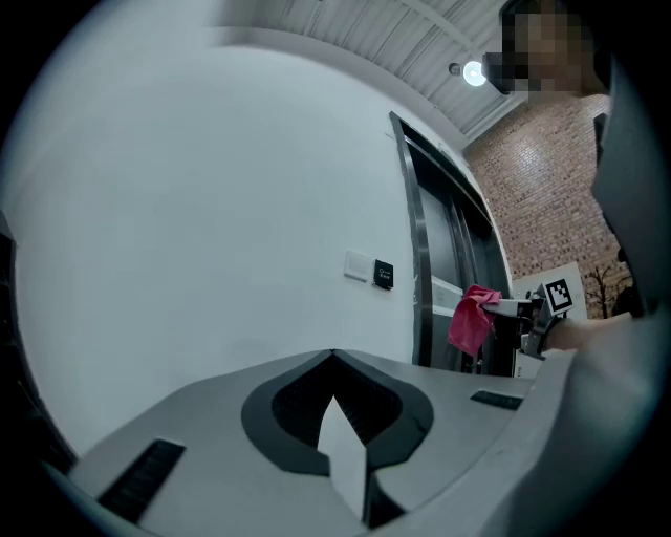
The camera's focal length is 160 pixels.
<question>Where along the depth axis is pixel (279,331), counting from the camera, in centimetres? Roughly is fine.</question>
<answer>35 cm</answer>
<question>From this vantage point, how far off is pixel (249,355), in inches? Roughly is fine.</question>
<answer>12 in</answer>
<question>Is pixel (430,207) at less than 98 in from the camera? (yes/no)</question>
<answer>Yes</answer>
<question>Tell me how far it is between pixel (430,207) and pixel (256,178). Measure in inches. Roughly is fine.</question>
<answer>56 in</answer>
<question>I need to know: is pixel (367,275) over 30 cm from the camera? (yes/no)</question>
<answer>Yes</answer>
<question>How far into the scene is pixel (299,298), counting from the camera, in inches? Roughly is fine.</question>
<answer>15 in</answer>
